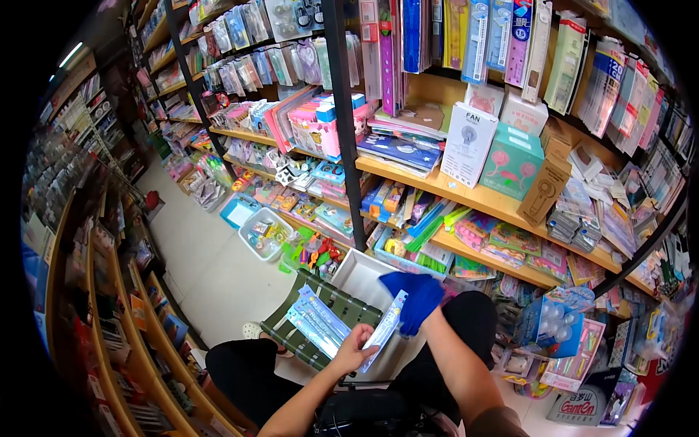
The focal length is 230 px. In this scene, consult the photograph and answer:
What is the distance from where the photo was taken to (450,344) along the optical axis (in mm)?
362

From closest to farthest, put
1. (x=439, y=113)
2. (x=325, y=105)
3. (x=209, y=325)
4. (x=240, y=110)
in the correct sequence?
(x=325, y=105) < (x=439, y=113) < (x=240, y=110) < (x=209, y=325)

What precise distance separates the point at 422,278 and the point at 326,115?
0.446 metres

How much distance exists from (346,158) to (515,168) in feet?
1.396

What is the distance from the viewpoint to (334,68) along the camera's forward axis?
0.388 metres

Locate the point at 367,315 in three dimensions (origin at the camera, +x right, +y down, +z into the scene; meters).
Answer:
(0.014, 0.267, 0.584)

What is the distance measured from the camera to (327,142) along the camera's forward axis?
544 mm

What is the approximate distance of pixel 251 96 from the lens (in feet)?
3.285

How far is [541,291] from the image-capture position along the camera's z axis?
0.711 meters

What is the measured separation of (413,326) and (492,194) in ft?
1.184

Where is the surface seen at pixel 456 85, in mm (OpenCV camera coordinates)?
(279, -400, 543)

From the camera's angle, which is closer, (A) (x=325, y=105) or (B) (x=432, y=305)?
(B) (x=432, y=305)

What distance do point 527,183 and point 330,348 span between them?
2.210 ft

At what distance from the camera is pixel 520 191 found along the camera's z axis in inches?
17.84

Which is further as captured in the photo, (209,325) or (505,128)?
(209,325)

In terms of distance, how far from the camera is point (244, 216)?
1234mm

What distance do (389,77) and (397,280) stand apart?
0.468 meters

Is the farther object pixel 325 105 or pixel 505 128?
pixel 325 105

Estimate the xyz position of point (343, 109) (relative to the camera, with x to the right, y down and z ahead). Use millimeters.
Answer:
(-45, -245, 460)

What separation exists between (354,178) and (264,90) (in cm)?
83.3

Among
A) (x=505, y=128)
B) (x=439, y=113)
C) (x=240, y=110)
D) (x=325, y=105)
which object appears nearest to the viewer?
(x=505, y=128)

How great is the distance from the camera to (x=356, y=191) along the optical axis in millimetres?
690

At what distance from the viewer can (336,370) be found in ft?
1.181
